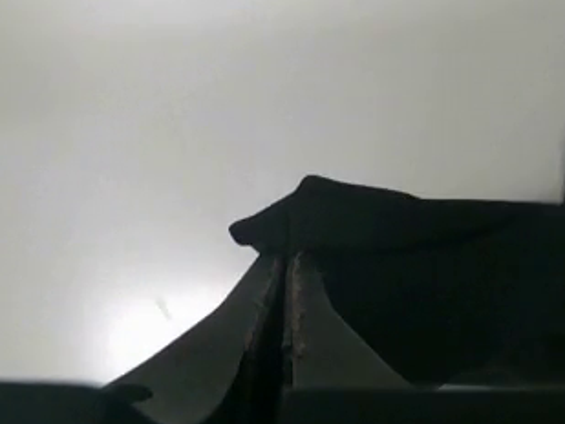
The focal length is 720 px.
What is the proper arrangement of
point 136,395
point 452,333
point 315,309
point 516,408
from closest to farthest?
point 516,408 < point 136,395 < point 315,309 < point 452,333

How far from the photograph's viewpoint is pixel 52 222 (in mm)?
430

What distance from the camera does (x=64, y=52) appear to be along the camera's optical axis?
1.431ft

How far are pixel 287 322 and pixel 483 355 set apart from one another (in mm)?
242

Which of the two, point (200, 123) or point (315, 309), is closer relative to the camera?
point (315, 309)

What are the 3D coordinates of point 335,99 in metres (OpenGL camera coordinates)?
(0.031, 0.067, -0.422)

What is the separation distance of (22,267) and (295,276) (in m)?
0.34

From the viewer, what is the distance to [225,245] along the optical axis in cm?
42.2

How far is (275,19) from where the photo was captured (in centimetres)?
42.8

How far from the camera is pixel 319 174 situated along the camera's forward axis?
1.379 ft

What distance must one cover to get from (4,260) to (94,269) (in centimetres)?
5.4

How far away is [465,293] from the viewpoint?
1.063ft

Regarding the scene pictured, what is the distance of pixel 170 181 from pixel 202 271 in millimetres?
56

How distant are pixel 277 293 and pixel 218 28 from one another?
33.8 centimetres

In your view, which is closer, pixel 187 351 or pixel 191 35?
pixel 187 351

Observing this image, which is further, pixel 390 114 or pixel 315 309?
pixel 390 114

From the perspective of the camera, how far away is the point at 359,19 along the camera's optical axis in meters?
0.42

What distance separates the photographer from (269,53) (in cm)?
42.7

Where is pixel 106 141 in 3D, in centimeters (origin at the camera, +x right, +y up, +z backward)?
(-10.4, 4.2, -43.1)

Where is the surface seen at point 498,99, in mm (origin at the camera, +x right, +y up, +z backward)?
(127, 66, -415)

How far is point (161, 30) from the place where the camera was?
43.2 centimetres

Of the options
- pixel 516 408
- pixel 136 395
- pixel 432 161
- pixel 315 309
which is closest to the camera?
pixel 516 408

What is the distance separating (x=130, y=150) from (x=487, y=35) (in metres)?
0.22
